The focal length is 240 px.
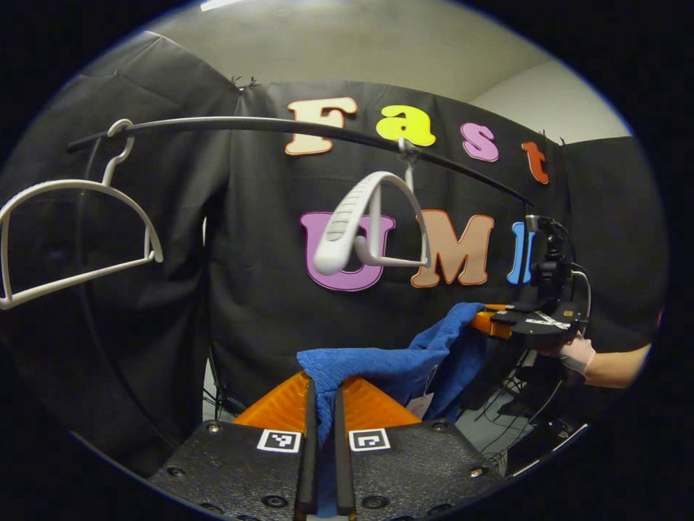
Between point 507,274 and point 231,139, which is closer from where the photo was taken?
point 231,139

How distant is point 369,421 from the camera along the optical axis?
0.079 m

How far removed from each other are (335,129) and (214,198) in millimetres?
638

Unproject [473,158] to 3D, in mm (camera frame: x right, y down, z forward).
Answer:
(505, -449, 730)

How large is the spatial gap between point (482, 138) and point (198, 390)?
1600 mm

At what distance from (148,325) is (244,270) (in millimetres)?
387

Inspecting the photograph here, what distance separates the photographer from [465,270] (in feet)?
2.526

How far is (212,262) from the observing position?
0.724 m

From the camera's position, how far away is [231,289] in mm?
735

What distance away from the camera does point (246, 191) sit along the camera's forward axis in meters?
0.702

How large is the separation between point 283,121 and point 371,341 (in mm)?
791

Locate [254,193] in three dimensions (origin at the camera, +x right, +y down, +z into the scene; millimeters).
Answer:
(-309, -259, 706)

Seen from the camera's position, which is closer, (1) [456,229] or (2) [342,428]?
(2) [342,428]

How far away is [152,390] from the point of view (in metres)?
0.395

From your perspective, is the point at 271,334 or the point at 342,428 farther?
the point at 271,334

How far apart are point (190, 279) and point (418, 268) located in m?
0.782

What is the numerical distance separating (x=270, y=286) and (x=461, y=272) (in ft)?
2.235

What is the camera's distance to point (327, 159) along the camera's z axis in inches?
27.89

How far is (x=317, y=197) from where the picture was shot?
2.374 feet

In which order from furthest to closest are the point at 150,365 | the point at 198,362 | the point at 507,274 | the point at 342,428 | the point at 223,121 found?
the point at 507,274, the point at 198,362, the point at 150,365, the point at 223,121, the point at 342,428

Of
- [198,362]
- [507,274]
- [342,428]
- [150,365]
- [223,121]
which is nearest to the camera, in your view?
[342,428]

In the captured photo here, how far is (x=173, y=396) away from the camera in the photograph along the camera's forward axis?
0.473 m

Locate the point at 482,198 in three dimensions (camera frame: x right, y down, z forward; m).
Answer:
(0.526, -0.268, 0.752)
